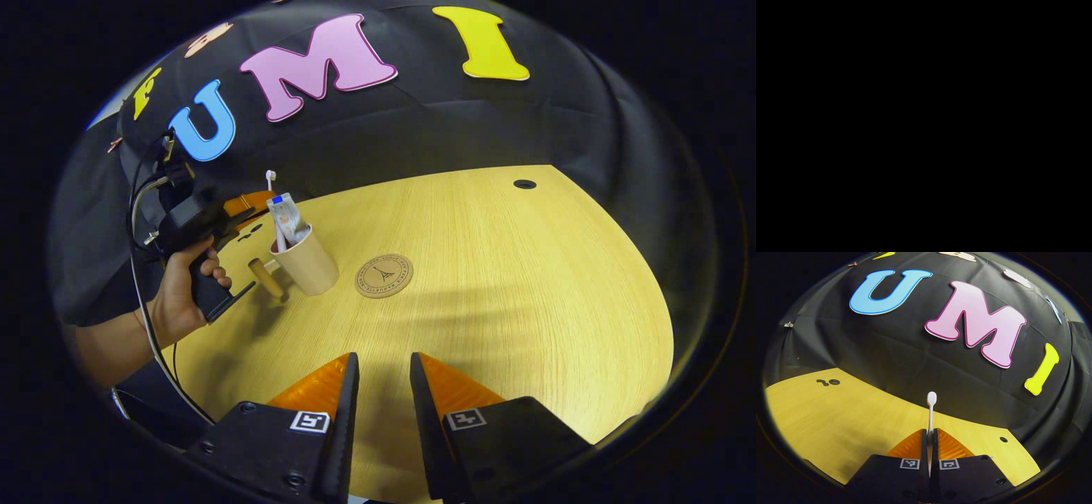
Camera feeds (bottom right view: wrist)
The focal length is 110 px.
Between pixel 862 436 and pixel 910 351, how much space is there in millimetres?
328

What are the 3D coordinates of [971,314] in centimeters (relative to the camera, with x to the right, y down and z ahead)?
(15.7, -24.8, 29.9)

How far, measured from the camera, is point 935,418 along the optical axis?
0.426 metres

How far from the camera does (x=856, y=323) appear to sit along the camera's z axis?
333 millimetres

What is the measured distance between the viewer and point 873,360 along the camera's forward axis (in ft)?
1.284

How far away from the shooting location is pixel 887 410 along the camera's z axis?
36.6 centimetres

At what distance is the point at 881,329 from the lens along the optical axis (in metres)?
0.344

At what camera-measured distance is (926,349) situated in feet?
1.188

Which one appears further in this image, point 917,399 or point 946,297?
point 917,399

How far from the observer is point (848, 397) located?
0.334 m

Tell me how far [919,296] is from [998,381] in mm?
465

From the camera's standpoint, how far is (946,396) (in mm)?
424

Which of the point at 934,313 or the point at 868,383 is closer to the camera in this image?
the point at 934,313

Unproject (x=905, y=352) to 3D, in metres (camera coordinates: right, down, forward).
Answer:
(-0.065, -0.100, 0.371)

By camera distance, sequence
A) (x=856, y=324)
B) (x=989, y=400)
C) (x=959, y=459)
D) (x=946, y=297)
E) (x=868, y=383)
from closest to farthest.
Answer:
(x=959, y=459) → (x=946, y=297) → (x=856, y=324) → (x=989, y=400) → (x=868, y=383)

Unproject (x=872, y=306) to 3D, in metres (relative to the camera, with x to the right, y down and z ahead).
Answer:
(-0.194, -0.299, 0.300)

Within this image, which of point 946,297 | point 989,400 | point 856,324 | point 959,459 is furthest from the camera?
point 989,400

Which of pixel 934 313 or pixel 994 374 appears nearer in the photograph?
pixel 934 313

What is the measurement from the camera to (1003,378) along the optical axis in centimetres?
37.2

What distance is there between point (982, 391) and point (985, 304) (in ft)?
1.274

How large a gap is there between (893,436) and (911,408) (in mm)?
184

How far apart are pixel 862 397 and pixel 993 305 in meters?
0.635

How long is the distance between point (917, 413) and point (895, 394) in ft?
0.419
